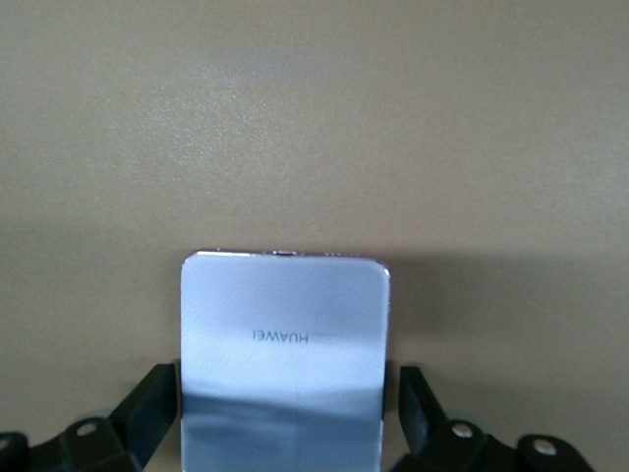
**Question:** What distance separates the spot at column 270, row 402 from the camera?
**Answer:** It's about 5.4 in away.

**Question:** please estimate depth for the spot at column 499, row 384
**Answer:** Looks like 5.9 in.

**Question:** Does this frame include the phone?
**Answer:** yes

